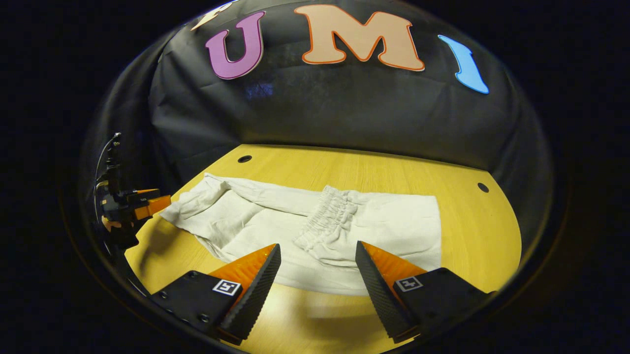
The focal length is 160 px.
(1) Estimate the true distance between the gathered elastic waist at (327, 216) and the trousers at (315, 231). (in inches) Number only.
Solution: 1.3
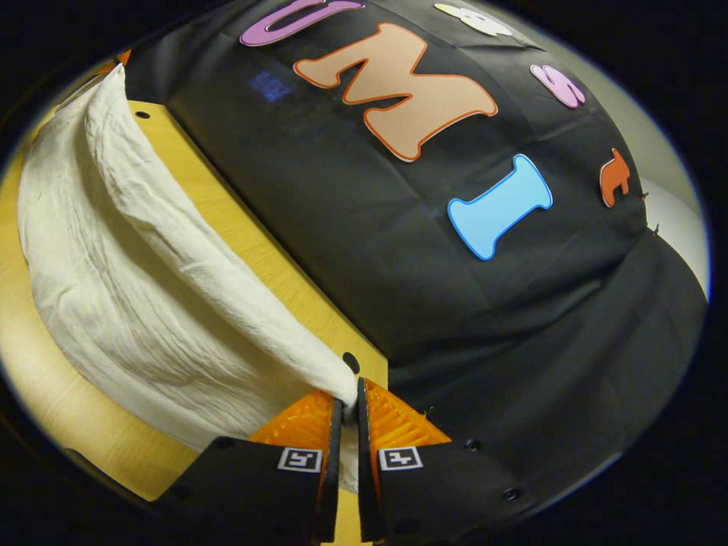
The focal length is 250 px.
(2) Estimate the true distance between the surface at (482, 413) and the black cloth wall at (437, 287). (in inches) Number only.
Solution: 19.9
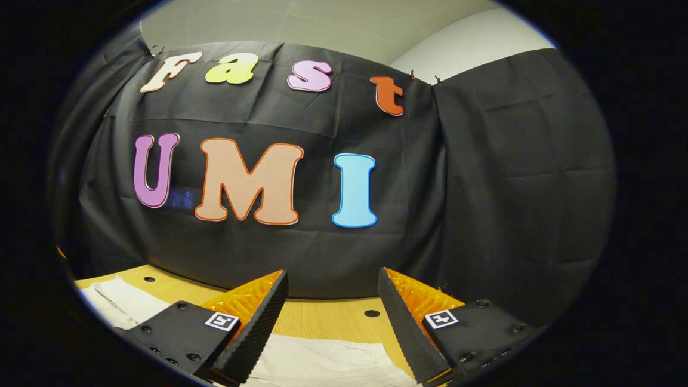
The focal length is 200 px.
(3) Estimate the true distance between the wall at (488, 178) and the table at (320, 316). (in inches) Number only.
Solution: 37.9
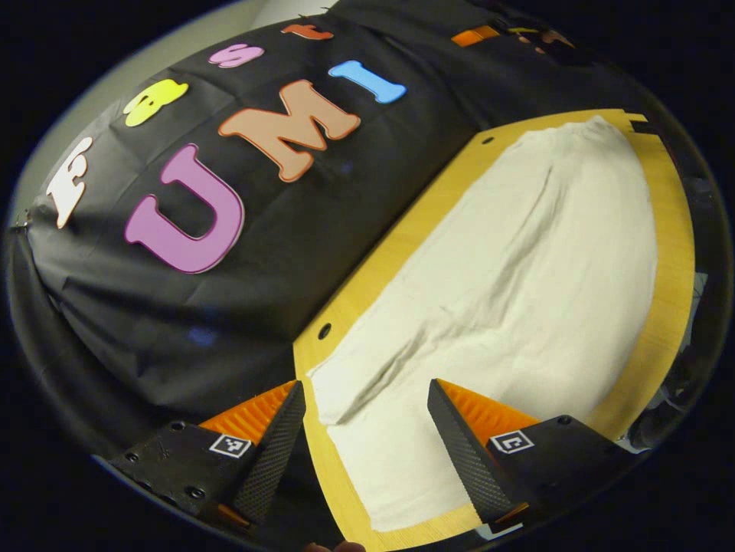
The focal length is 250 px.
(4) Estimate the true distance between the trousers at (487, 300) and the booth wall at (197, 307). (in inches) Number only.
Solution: 25.1
